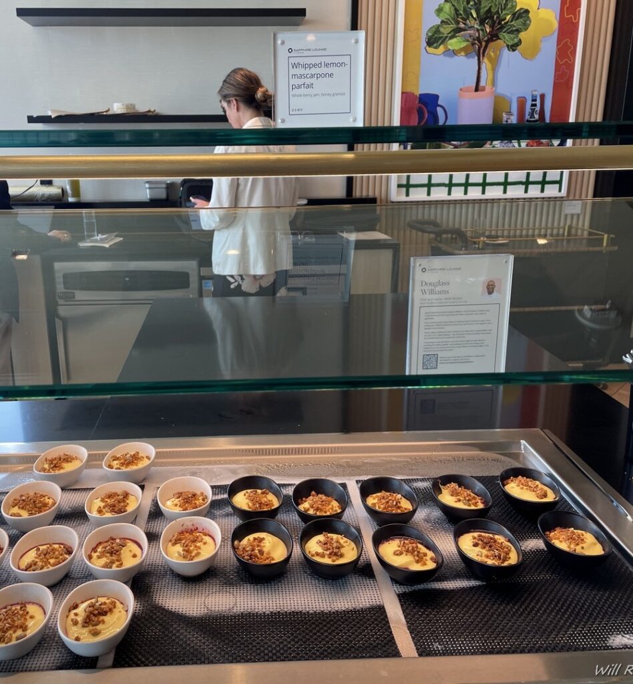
Operator: teleop here, will the white ceramic bowl at pixel (91, 594) fit between the pads at 4.8 centimeters open? (yes/no)
Robot: No.
Operator: What distance separates the black wall shelf at pixel (161, 17) from the white ceramic bowl at pixel (91, 594) (centimetres)? A rough figure will do. Answer in a sentence.
Robot: Measured in 3D, the distance from the black wall shelf at pixel (161, 17) to the white ceramic bowl at pixel (91, 594) is 275 centimeters.
Operator: How long is the black ceramic bowl at pixel (577, 524) (centimetres)? A rough figure will do. Answer in a sentence.
Robot: The estimated length of the black ceramic bowl at pixel (577, 524) is 11 centimeters.
